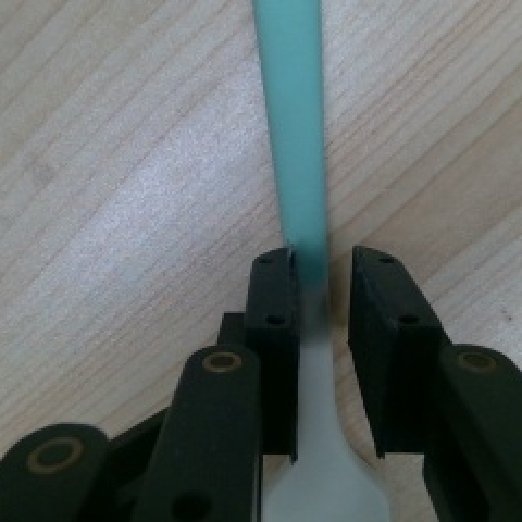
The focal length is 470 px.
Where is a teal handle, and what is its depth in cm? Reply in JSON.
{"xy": [294, 35], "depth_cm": 10.0}
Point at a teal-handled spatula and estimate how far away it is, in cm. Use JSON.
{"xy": [322, 490], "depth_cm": 10.7}
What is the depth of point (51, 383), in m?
0.122
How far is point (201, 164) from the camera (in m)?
0.111
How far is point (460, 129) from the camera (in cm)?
10.7
